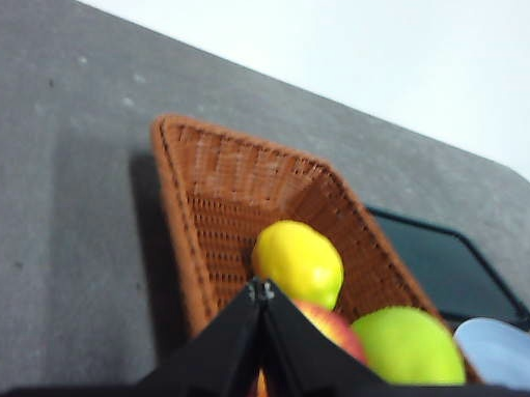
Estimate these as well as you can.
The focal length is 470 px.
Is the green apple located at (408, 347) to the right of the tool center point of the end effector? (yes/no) Yes
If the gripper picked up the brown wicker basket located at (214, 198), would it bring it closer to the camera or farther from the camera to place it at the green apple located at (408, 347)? Closer
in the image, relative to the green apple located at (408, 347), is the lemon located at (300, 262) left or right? Left
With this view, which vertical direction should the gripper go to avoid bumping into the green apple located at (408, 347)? Up
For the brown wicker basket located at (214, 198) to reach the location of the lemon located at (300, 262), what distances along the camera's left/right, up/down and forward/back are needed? 0.069 metres to the right, 0.044 metres down and 0.107 metres back
